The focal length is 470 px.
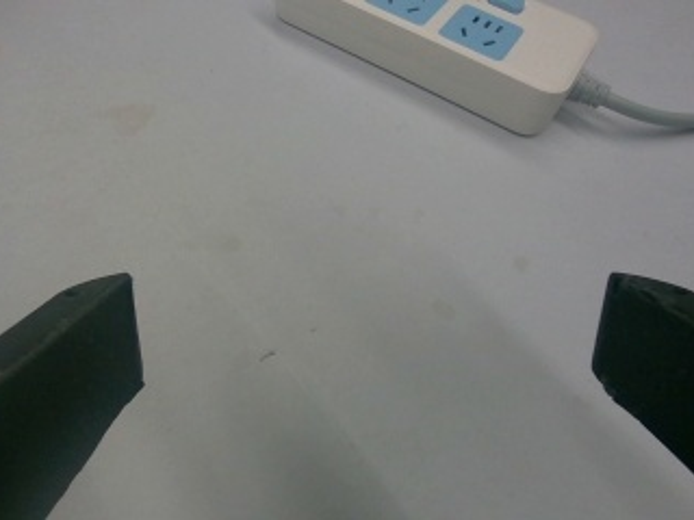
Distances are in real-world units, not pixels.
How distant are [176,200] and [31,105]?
3.67 inches

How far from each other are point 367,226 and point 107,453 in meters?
0.128

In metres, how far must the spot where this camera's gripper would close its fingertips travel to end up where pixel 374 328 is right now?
0.070

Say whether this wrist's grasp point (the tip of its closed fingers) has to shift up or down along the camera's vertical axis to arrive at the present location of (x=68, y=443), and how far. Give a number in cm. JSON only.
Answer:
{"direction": "down", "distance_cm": 1.9}

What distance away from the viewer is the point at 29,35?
24.0 centimetres

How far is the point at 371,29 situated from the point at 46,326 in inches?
8.82

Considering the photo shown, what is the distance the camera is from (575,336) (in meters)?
0.189

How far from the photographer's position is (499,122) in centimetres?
24.3

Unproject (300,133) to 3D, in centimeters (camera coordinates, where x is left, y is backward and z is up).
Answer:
(2.3, -22.7, 6.1)

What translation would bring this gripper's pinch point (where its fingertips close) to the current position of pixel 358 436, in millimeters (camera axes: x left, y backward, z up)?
(-1, -47, -51)

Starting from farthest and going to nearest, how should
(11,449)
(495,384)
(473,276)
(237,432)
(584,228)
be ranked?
1. (584,228)
2. (473,276)
3. (495,384)
4. (237,432)
5. (11,449)

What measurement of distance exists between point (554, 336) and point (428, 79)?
0.143 meters

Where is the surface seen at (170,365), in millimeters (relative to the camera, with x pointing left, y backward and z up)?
(62, -163, -37)

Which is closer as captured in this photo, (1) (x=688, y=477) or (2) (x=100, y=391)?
(2) (x=100, y=391)

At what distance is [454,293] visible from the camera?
0.631 feet

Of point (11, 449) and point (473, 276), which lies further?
point (473, 276)

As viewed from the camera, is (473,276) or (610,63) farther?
(610,63)

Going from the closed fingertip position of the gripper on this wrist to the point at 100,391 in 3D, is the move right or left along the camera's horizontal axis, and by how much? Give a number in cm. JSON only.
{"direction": "left", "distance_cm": 4.4}

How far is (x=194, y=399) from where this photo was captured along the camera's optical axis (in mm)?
158

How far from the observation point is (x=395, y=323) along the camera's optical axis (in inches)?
7.18

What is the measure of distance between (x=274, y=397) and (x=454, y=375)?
0.216 feet

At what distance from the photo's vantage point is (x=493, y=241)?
0.682ft

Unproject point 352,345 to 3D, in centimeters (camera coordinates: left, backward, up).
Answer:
(-0.2, -17.5, -3.2)

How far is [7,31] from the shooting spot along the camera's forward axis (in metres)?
0.240

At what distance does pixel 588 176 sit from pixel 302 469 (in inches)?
7.51

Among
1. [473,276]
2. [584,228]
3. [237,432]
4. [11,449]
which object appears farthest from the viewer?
[584,228]

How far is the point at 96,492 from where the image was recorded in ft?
0.460
